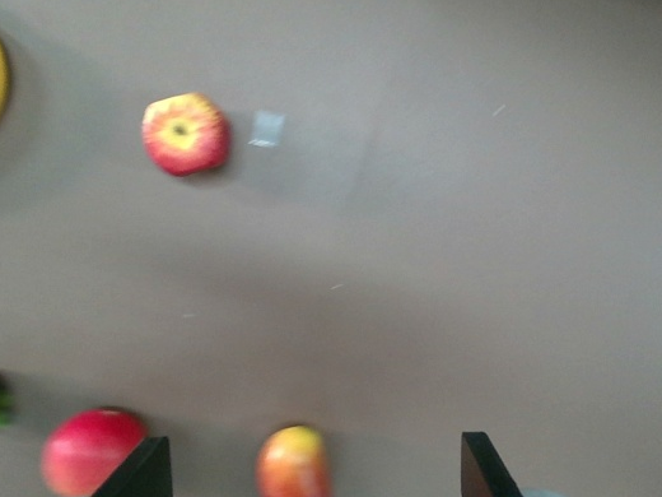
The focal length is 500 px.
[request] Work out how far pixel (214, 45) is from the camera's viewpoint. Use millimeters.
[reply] 451 mm
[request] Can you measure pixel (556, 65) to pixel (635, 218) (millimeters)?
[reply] 168 mm
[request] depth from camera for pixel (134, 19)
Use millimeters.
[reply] 448 mm
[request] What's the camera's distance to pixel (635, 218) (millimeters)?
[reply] 472 mm
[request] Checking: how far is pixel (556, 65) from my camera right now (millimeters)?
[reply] 455 mm
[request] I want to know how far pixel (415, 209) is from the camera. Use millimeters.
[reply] 469 mm
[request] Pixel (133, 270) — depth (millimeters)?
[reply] 473 mm
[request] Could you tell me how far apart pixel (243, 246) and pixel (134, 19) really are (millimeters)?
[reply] 223 mm
